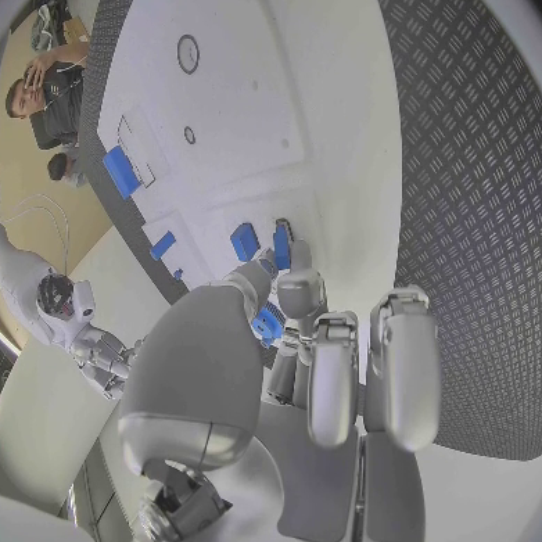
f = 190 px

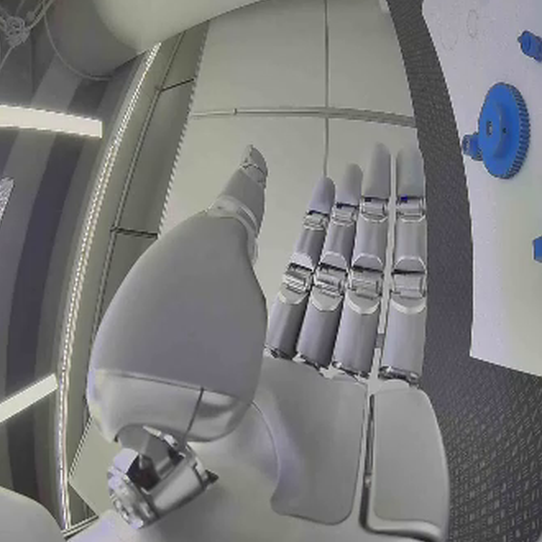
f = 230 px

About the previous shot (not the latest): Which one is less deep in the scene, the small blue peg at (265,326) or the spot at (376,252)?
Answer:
The spot at (376,252), it seems.
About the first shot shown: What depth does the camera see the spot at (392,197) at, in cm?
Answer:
Somewhere near 8.8 cm.
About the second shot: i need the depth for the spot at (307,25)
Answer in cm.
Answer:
88.9 cm from the camera.
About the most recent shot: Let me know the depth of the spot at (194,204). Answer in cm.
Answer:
Maybe 100.8 cm.
